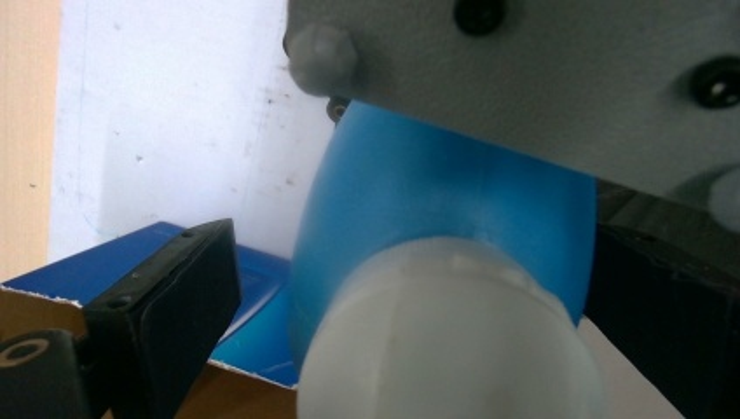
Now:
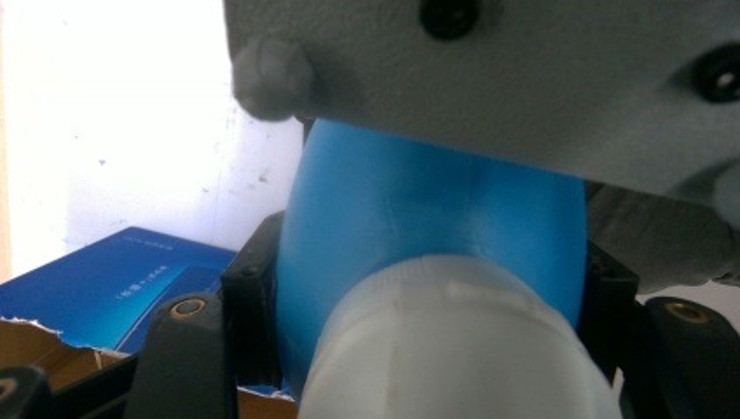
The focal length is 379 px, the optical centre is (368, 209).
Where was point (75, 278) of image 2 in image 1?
[110, 265]
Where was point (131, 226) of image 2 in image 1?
[161, 220]
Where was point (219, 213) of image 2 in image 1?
[245, 213]
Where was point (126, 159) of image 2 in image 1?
[161, 157]
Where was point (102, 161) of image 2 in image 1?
[139, 157]
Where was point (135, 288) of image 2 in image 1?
hidden
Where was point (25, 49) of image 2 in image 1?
[78, 51]
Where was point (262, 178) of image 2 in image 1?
[289, 181]
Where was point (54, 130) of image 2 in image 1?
[98, 126]
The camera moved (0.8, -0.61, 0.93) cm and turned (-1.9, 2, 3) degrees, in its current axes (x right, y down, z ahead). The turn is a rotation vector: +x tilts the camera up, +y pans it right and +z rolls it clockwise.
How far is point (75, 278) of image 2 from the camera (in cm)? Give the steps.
Same point in image 1: (110, 265)
Lens distortion: small
Without the rotation = (110, 265) rotated by (1.9, -2, -3) degrees = (95, 267)
Parallax in x = 95 - 75 = 20 px
Pixels from centre = 95 - 368 = -273 px
Depth = (focal length * move right - pixels from centre * move ahead) / parallax = (379 * 0.8 - (-273) * 0.93) / 20 = (303.2 - (-253.89)) / 20 = 557.09 / 20 = 27.9 cm
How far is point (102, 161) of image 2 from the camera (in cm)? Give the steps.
Same point in image 1: (139, 157)
Lens distortion: small
Without the rotation = (139, 157) rotated by (1.9, -2, -3) degrees = (117, 156)
Parallax in x = 117 - 102 = 15 px
Pixels from centre = 117 - 368 = -251 px
Depth = (focal length * move right - pixels from centre * move ahead) / parallax = (379 * 0.8 - (-251) * 0.93) / 15 = (303.2 - (-233.43)) / 15 = 536.63 / 15 = 35.8 cm
